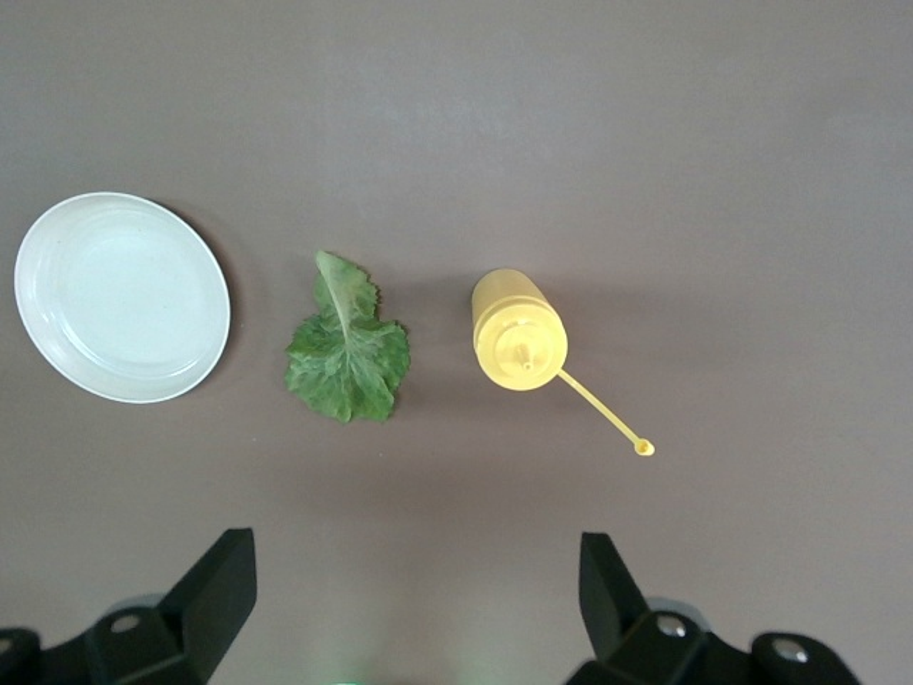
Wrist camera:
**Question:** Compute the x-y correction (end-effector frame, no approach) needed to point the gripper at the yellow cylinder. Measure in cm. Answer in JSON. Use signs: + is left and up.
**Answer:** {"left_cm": -5.1, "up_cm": 4.5}

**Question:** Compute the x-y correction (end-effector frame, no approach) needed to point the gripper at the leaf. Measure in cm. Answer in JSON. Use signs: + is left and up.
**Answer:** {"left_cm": 9.3, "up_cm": 0.7}

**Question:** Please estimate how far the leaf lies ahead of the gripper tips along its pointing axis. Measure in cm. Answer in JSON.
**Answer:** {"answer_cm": 36.6}

